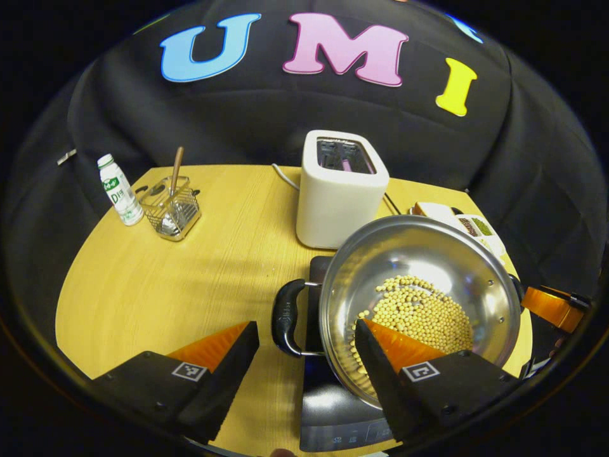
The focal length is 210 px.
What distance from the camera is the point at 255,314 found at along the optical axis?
0.866ft

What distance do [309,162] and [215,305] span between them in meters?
0.278

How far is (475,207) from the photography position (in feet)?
1.721

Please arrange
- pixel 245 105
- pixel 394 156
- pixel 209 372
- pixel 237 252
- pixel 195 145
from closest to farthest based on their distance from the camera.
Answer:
pixel 209 372 < pixel 237 252 < pixel 245 105 < pixel 195 145 < pixel 394 156

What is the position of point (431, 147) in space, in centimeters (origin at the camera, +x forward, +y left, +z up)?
(58.3, -46.1, 33.9)

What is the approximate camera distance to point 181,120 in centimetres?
45.7

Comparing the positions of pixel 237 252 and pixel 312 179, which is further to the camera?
pixel 237 252

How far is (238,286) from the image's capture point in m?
0.296

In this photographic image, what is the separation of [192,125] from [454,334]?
0.821m

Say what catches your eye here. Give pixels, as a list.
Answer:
- black induction cooktop [339, 406]

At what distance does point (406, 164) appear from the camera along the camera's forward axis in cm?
63.7

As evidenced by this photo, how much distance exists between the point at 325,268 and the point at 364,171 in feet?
0.571

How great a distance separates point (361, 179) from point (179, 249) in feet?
1.151

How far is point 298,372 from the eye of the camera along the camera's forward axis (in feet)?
0.658

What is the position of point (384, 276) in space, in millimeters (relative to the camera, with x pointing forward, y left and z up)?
(253, -109, -73)

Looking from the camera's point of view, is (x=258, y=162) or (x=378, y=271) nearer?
(x=378, y=271)

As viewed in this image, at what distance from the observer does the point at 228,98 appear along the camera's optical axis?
1.449 ft

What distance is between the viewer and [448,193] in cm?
57.5
